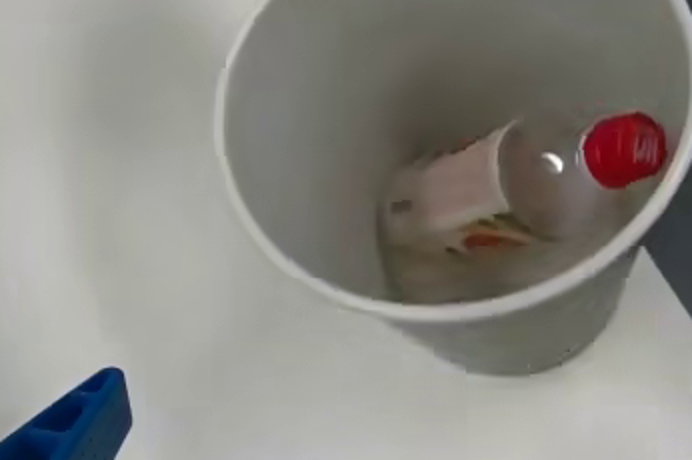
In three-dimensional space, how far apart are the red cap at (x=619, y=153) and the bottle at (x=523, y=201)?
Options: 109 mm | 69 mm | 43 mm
69 mm
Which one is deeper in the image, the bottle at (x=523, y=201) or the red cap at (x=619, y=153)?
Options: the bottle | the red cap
the bottle
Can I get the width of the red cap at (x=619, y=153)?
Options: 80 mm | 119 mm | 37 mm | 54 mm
37 mm
